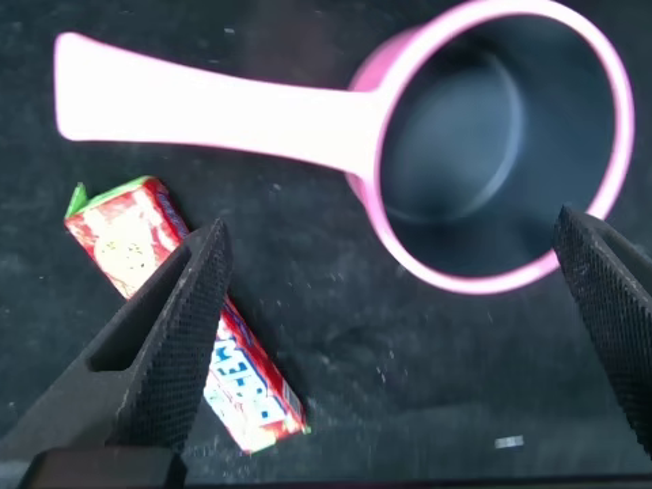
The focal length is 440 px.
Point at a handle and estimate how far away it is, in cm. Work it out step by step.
Pixel: (131, 97)
Edges: (55, 82), (376, 147)
Span in the image = sqrt((376 - 55)^2 + (147 - 82)^2) = 328 px
Actual span: about 7.5 cm
Depth = focal length * actual span / span in the image = 440 * 7.5 / 328 = 10.1 cm
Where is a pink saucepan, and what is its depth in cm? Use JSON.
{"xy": [476, 135], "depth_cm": 18.4}
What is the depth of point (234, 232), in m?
0.173
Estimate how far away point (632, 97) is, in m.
0.198
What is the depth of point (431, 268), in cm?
14.0
